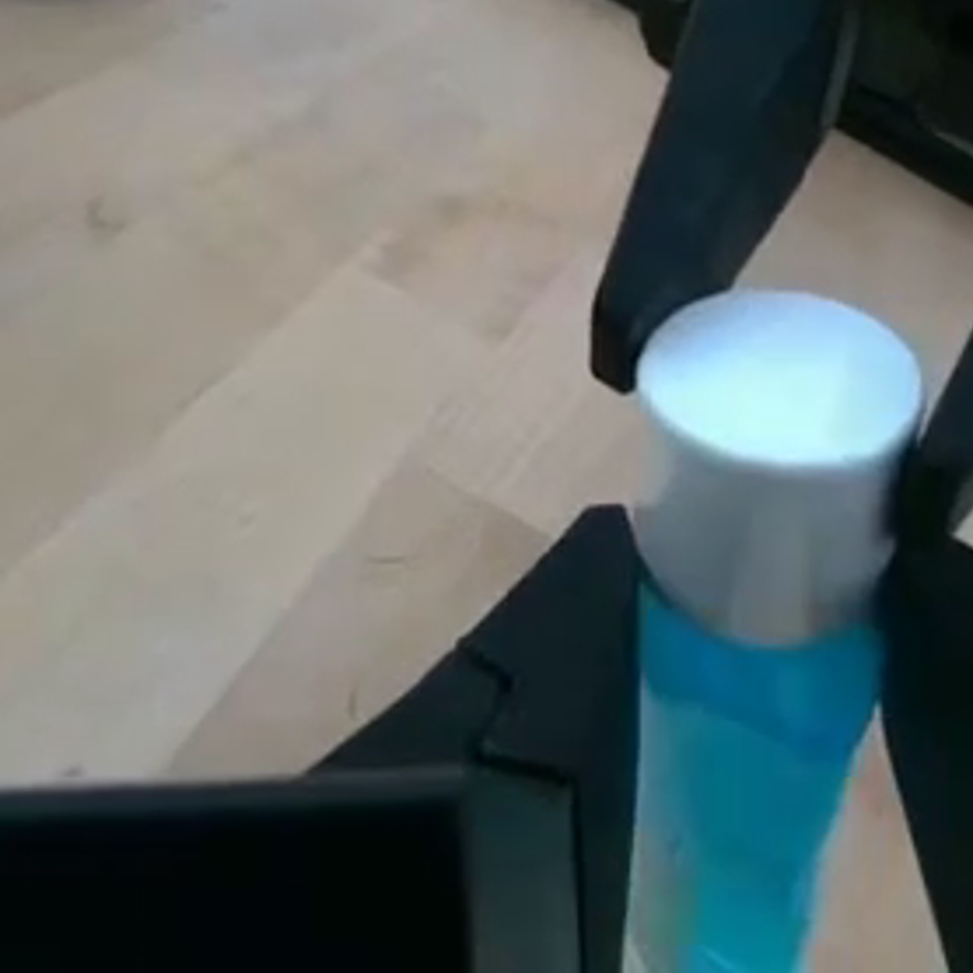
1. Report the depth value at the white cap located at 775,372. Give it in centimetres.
9.0 cm.
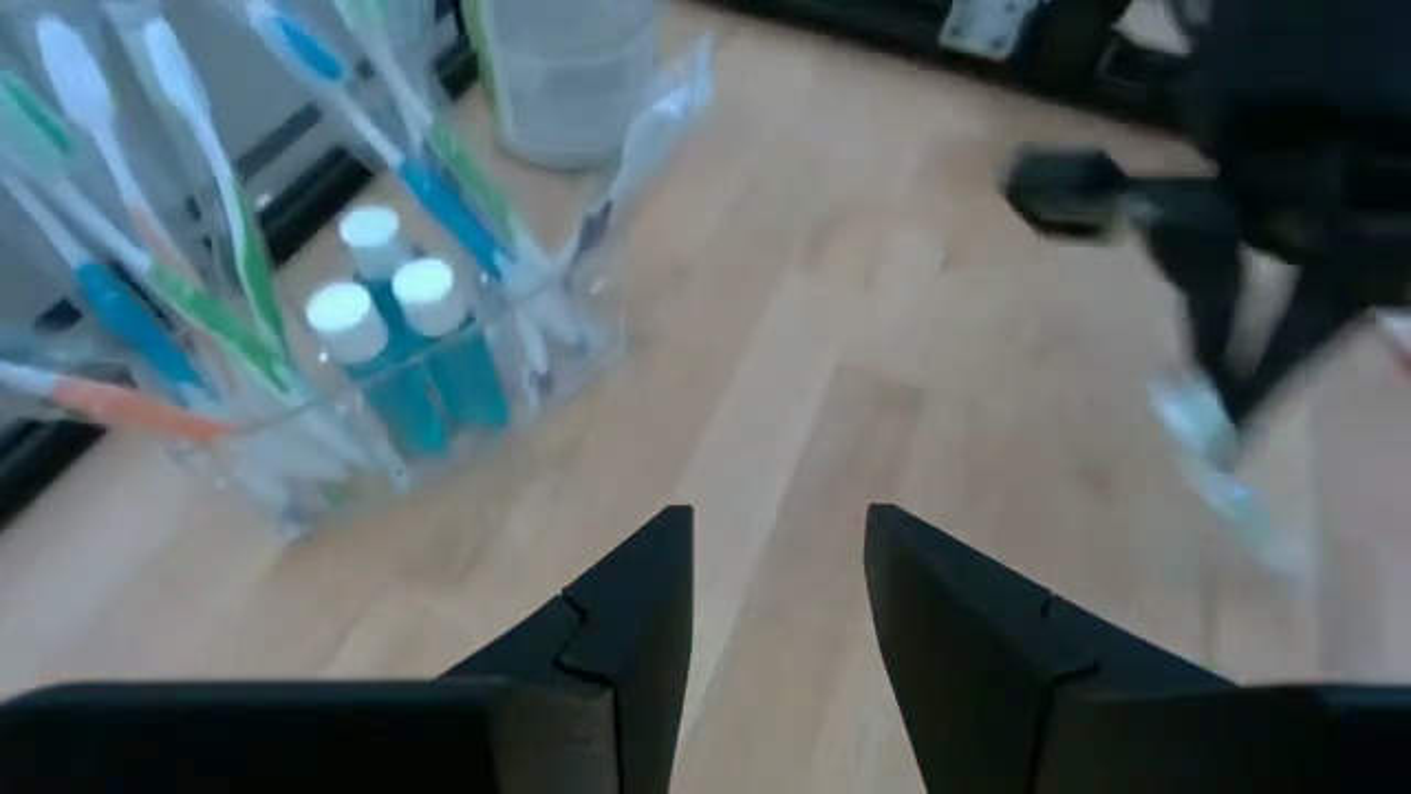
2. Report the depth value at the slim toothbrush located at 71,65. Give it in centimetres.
20.4 cm.
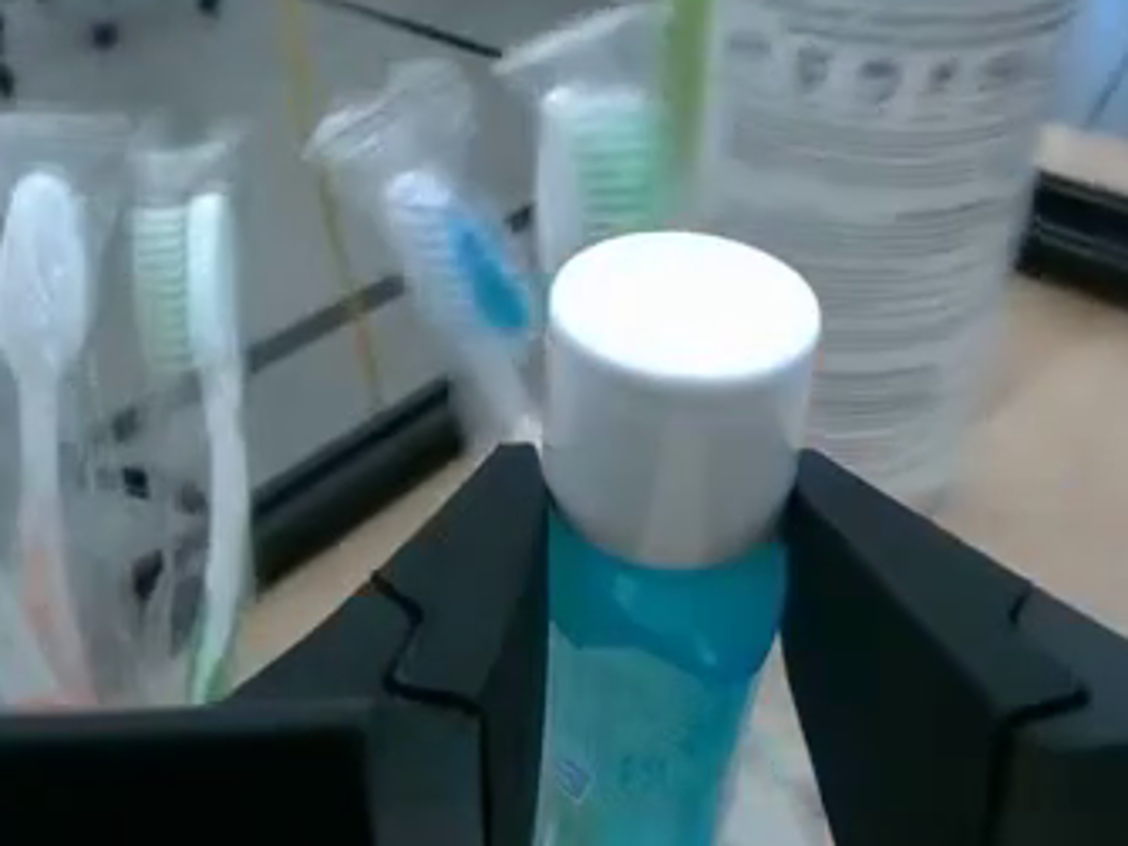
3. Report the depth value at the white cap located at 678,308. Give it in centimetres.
9.2 cm.
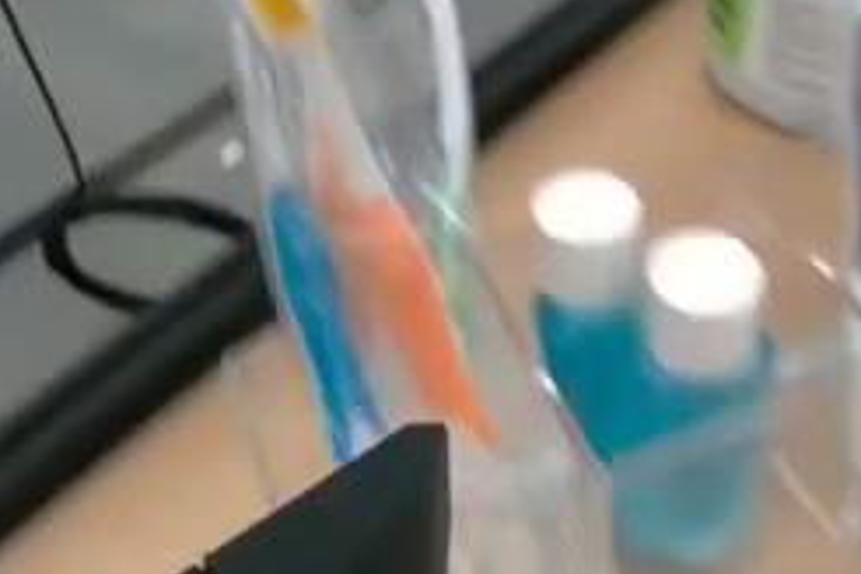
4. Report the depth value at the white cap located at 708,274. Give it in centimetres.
22.1 cm.
